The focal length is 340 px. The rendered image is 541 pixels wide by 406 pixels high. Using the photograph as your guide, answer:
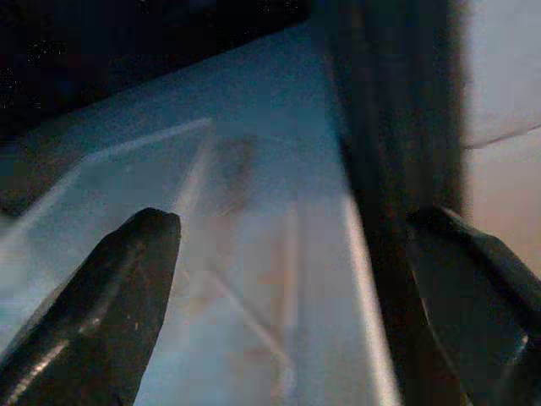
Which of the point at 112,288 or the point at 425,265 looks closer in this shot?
the point at 112,288

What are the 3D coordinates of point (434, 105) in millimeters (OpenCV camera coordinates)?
(73, -42, 153)

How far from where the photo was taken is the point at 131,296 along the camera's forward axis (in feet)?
0.215

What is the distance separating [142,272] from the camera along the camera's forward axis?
0.070 m

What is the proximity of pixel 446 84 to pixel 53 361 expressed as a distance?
0.162m

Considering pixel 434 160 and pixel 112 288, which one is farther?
pixel 434 160

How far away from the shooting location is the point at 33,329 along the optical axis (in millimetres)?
55

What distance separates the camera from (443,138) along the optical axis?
6.33 inches

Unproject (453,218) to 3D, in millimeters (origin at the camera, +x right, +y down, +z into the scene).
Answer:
(45, 5, 84)

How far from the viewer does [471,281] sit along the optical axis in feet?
0.227

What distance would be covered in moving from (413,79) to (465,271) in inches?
4.21

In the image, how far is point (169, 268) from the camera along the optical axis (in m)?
0.089

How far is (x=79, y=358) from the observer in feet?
0.177

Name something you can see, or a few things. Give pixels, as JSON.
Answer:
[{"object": "container", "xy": [245, 254]}]

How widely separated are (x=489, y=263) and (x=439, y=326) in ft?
0.080

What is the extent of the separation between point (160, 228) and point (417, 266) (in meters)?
0.069

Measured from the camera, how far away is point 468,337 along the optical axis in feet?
0.231

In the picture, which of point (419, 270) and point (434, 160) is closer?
point (419, 270)
